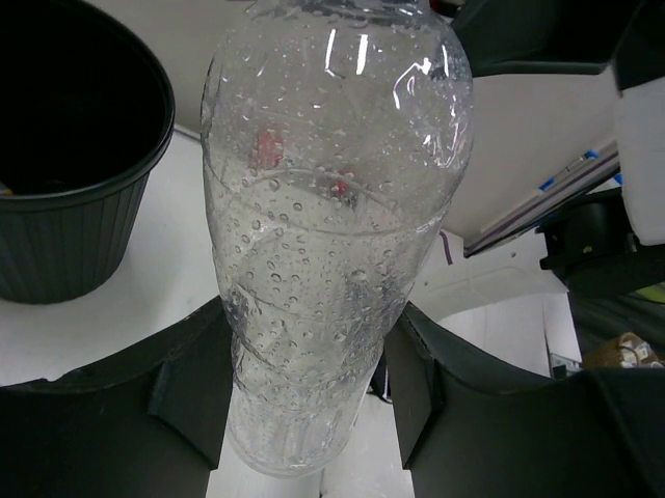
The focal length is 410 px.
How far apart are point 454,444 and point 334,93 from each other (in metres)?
0.064

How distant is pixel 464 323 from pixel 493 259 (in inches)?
13.34

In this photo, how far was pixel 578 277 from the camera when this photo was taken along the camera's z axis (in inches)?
15.43

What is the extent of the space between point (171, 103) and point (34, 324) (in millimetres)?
314

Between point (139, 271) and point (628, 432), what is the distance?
597 mm

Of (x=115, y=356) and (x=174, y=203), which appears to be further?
(x=174, y=203)

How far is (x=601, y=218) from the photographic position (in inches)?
15.61

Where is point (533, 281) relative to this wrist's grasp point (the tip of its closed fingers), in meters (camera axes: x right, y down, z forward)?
(0.218, 0.013, 0.284)

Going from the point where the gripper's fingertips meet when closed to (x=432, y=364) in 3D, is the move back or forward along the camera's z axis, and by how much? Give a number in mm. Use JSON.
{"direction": "back", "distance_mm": 68}

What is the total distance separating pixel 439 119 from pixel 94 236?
1.264 feet

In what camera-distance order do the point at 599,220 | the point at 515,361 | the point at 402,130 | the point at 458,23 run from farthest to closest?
the point at 515,361
the point at 599,220
the point at 458,23
the point at 402,130

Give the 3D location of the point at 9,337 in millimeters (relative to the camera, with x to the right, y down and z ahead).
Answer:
(-366, 93, 453)

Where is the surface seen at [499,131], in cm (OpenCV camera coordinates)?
(28.1, -21.2, 69.3)

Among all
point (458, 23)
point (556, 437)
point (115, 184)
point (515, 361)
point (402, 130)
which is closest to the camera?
point (556, 437)

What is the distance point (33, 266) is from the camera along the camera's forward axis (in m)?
0.378

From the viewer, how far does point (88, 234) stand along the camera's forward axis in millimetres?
365

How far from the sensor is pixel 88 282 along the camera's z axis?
1.570ft

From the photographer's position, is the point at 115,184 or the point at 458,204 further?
the point at 458,204

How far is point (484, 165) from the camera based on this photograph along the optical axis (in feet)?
2.478

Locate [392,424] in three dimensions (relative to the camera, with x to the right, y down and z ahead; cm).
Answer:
(8.8, 26.3, 62.6)

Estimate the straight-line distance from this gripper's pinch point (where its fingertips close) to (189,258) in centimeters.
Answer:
49.2

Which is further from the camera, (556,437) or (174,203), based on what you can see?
(174,203)

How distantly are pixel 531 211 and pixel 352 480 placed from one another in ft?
1.967

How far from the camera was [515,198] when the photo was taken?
814 millimetres

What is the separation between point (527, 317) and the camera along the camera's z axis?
0.876 metres

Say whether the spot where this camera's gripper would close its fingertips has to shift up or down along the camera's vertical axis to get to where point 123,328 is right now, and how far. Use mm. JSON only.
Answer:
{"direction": "down", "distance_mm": 77}

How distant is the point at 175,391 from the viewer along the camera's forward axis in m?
0.079
